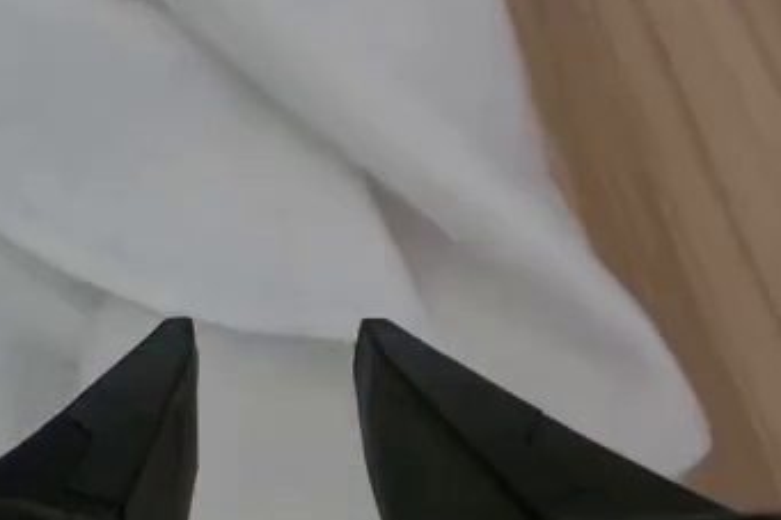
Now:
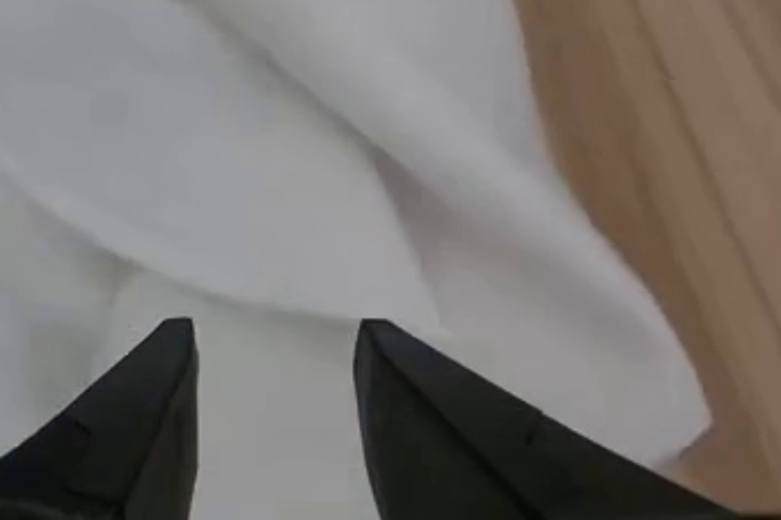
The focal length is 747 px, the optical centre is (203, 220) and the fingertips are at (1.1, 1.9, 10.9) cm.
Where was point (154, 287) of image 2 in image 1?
[120, 318]
